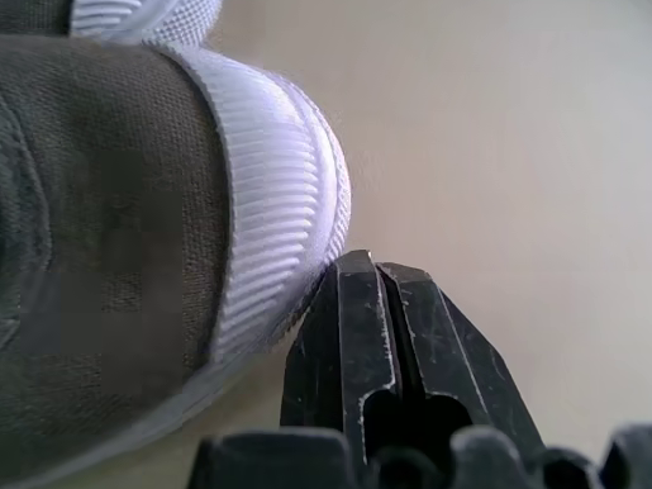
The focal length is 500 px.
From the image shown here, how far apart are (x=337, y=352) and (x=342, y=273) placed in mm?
18

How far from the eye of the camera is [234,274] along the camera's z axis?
82 millimetres

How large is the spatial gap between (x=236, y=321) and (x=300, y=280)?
1.5 cm

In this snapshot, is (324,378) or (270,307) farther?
(270,307)

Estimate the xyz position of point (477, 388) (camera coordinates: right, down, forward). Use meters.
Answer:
(0.019, 0.018, 0.063)

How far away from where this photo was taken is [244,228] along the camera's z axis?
0.082 metres

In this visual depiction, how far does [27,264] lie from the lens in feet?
0.230

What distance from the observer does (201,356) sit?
3.25 inches

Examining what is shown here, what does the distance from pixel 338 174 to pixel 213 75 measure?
0.111 ft

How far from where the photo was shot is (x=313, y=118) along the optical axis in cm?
10.4

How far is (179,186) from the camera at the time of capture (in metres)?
0.079

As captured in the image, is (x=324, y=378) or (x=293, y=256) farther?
(x=293, y=256)

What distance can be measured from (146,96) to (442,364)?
61mm

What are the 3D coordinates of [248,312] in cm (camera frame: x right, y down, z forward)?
(-1.3, 1.2, 8.6)

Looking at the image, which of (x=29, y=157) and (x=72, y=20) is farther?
(x=72, y=20)

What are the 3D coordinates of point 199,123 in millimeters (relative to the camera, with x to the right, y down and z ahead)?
(-20, -20, 81)

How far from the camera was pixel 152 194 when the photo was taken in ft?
0.256

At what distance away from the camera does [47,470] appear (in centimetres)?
8.2

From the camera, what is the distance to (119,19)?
11.0 cm
